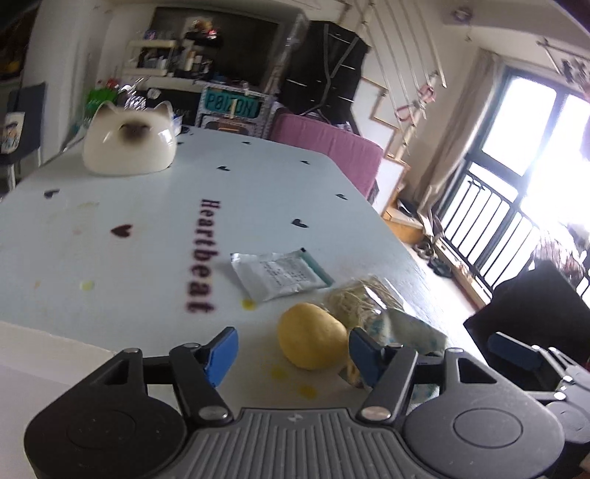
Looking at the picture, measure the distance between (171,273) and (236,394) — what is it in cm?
13.5

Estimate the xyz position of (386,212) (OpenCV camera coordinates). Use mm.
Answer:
(785, -484, 2224)

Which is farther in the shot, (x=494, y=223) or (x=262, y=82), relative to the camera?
(x=494, y=223)

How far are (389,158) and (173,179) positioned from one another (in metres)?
1.832

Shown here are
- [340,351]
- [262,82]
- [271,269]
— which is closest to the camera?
[340,351]

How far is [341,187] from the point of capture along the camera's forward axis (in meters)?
0.631

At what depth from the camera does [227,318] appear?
0.232 meters

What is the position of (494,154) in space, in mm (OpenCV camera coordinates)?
(1894, -1077, 1923)

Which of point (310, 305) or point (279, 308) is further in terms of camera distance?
point (279, 308)

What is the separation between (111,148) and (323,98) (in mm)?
1479

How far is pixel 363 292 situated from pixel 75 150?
0.594 meters

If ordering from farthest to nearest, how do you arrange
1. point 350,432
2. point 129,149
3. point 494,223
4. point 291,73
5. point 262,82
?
point 494,223 → point 262,82 → point 291,73 → point 129,149 → point 350,432

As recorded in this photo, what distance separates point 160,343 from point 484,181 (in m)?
2.769

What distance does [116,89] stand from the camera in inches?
53.22

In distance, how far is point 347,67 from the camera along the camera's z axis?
52.49 inches

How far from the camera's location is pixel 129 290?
21.4cm

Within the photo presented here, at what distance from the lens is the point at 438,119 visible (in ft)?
6.958

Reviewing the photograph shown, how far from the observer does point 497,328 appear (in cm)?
83.2

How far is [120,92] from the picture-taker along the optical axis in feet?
4.047

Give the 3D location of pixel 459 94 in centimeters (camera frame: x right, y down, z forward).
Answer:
(163.9, -173.2, 194.6)

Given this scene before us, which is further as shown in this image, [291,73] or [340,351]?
[291,73]

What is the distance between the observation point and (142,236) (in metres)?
0.277

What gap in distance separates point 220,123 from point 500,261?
2.417 metres
